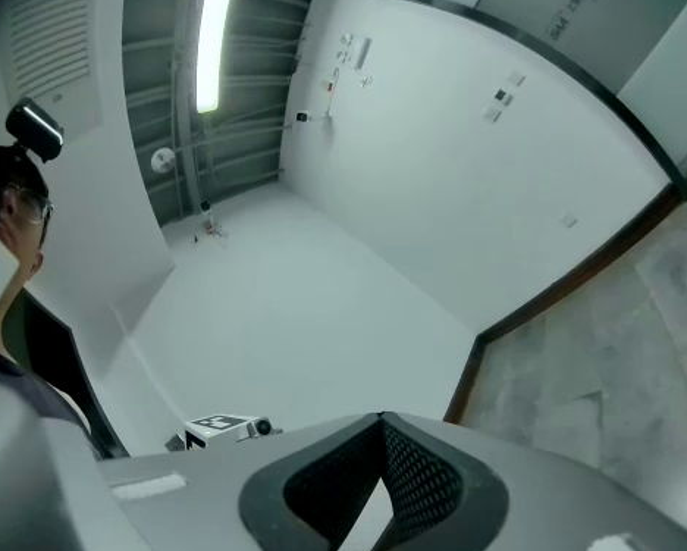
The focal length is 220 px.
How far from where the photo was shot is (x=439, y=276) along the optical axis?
2.044m

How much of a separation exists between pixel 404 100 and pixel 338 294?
170.0 cm

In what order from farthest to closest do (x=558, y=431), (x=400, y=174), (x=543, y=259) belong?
(x=400, y=174) > (x=543, y=259) > (x=558, y=431)

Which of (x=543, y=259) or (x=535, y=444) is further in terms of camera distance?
(x=543, y=259)

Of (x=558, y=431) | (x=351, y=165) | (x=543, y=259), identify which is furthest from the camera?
(x=351, y=165)

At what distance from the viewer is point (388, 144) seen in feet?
5.830

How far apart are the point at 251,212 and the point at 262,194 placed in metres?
0.384

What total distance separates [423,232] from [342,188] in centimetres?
99.8

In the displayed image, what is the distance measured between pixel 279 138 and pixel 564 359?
11.600 feet

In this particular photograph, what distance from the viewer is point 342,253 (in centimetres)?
235.6

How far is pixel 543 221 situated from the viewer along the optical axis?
1.184m

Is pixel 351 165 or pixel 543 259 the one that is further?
pixel 351 165

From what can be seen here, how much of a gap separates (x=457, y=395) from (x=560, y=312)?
1.098 m

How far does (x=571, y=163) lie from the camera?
904 mm

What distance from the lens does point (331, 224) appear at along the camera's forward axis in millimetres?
2628

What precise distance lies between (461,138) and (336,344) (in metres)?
1.816

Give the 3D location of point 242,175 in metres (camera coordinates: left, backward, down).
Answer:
(1.247, -2.628, -1.224)

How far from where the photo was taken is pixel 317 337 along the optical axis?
171.6 cm

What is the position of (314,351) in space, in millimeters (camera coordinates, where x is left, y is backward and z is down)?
(228, -1636, 571)

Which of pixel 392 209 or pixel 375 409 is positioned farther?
pixel 392 209

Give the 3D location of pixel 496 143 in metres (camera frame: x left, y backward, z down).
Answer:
(-0.994, -1.204, -0.946)

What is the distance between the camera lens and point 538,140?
1.003m

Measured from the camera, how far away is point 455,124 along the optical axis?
1335 millimetres
